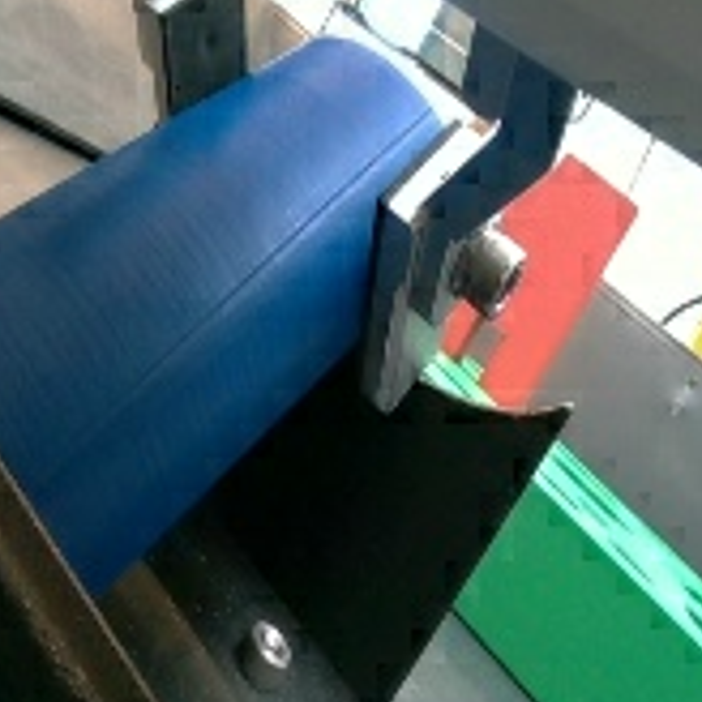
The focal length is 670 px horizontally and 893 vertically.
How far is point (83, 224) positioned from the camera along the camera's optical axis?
4.07 inches

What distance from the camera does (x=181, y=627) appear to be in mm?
127

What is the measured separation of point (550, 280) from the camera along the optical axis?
0.364 m

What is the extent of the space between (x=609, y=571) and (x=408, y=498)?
0.421 ft

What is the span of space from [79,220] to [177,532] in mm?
66

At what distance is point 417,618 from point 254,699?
0.041m

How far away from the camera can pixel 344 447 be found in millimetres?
157

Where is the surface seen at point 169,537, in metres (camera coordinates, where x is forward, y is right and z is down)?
(0.146, -0.041, 0.032)

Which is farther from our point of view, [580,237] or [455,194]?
[580,237]

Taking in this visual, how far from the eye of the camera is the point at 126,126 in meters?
0.419

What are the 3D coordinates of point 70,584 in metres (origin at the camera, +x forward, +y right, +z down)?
(0.065, -0.029, 0.018)

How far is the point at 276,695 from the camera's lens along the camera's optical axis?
13.3 centimetres

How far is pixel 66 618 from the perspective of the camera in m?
0.064

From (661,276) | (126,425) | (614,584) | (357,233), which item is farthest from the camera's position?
(661,276)

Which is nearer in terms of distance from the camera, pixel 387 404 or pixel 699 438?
pixel 387 404

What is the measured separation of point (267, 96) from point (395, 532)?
0.251ft

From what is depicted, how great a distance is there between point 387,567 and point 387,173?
68mm

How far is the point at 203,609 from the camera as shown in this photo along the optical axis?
0.446ft

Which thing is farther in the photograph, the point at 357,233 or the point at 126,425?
the point at 357,233

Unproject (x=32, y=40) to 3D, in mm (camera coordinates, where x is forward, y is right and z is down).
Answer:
(349, -174, -128)

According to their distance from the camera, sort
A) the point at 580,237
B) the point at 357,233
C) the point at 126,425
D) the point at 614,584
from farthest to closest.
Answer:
the point at 580,237
the point at 614,584
the point at 357,233
the point at 126,425

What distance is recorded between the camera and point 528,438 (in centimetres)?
14.5
